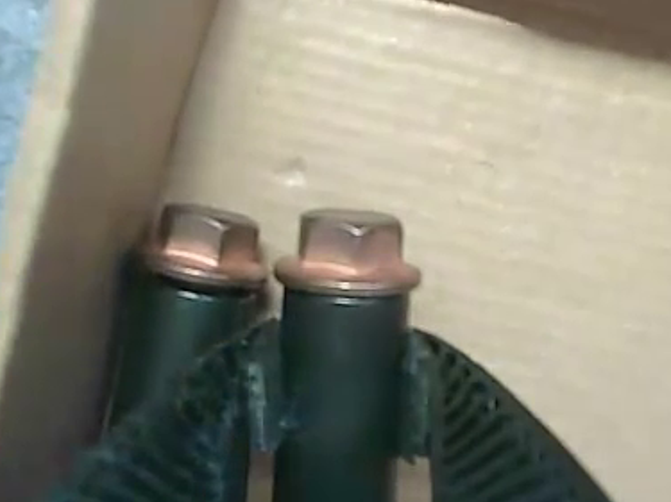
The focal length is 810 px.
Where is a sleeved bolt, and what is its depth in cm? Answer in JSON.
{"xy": [331, 472], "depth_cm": 11.3}
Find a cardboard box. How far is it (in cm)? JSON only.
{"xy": [95, 109], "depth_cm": 9.5}
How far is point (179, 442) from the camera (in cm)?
9.7
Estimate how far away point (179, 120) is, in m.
0.135
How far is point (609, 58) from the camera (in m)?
0.144
